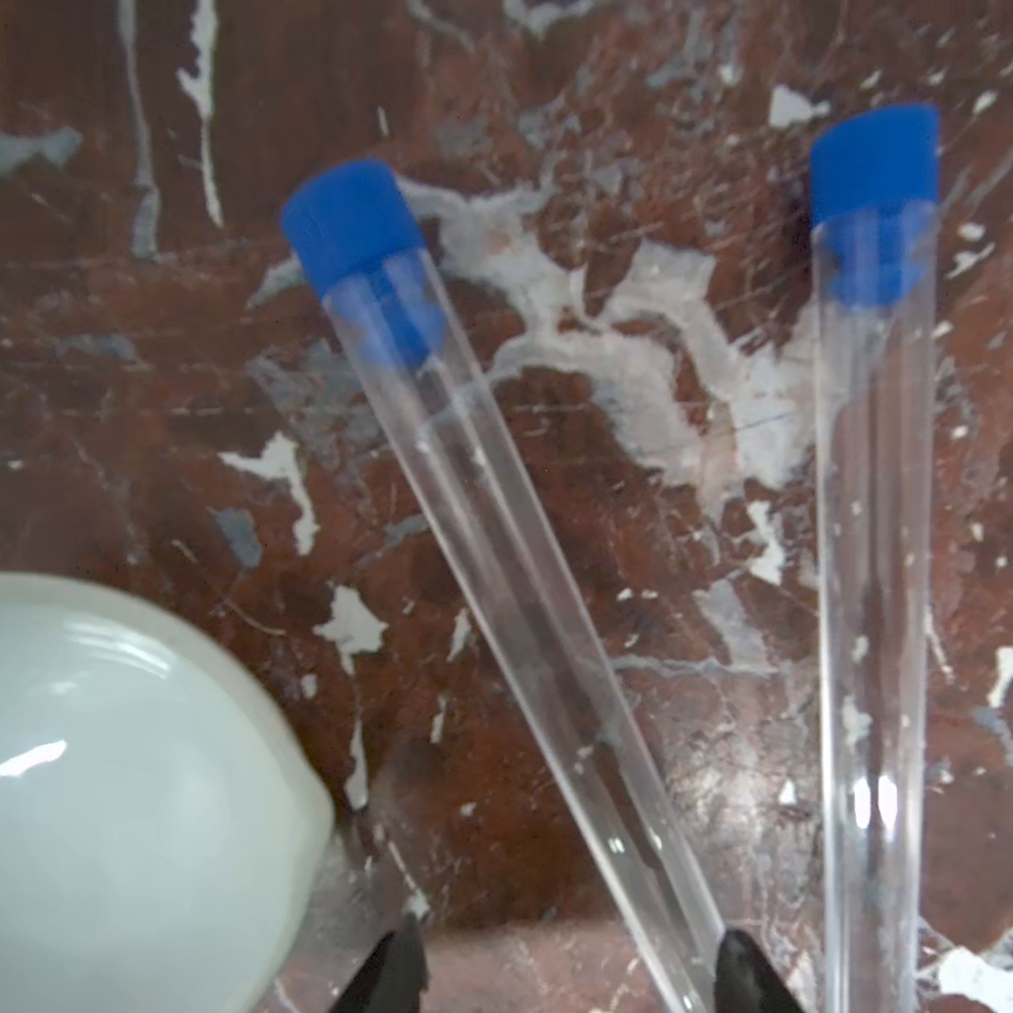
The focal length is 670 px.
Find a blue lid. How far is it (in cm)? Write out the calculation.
Location: (348, 225)
Edge pixels: (294, 249), (402, 194)
Size in the image = √((402 - 294)² + (249 - 194)²) = 121 px
Physical size ≈ 1.5 cm
Depth = focal length × physical size / size in the image = 670 × 1.5 / 121 = 8.3 cm
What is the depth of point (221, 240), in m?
0.091
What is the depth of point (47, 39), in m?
0.085
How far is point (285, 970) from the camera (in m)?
0.113
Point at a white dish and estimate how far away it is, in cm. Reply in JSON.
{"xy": [32, 809], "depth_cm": 8.8}
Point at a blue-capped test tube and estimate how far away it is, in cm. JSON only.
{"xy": [876, 154], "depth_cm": 8.4}
